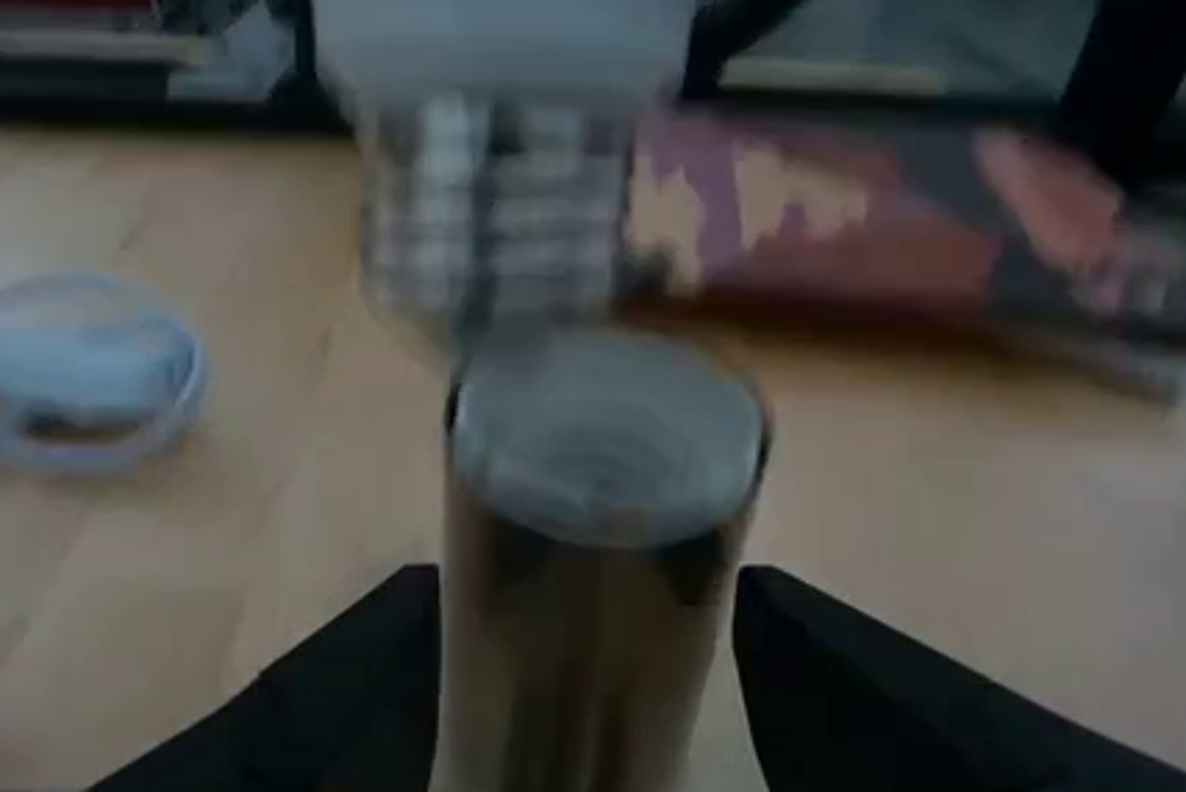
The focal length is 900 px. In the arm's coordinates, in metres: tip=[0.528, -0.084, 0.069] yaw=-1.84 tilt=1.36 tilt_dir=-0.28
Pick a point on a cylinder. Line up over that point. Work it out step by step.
Cylinder: pixel (606, 534)
Spot straight below the gripper: (584, 604)
Offset right in the image: about 0.001 m
Offset up in the image: about -0.007 m (measured in the arm's xy plane; from this camera angle, the point appears above the landing spot)
Image right, in the arm's axes = (cos(yaw), sin(yaw)) = (cos(-1.84), sin(-1.84)) = (-0.266, -0.964)
Image up, in the arm's axes = (-sin(yaw), cos(yaw)) = (0.964, -0.266)
Move = offset right * image right + offset up * image up = 0.001 * (-0.266, -0.964) + (-0.007) * (0.964, -0.266) = (-0.007, 0.001) m
New position = tip + move = (0.528, -0.084) + (-0.007, 0.001) = (0.521, -0.083) m
Distance to move = sqrt((-0.007)^2 + 0.001^2) = 0.007 m
Already lined up (within 0.02 m)? 0.007 < 0.02, so yes
